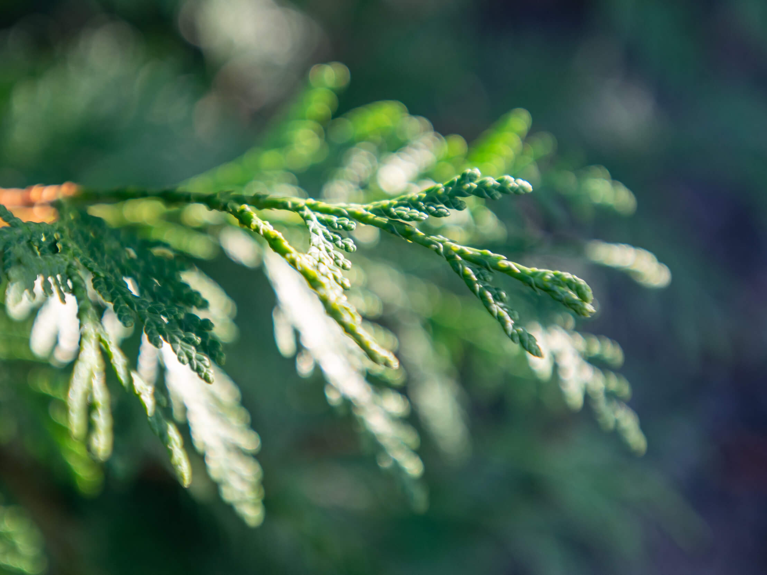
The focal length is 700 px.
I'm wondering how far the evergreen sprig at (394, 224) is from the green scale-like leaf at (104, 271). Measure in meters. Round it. 0.04 meters
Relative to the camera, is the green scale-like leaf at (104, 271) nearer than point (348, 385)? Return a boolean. True
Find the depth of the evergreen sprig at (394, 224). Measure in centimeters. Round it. 10 centimeters
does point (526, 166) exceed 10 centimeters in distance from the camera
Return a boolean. True
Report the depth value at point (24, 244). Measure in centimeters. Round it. 10 centimeters
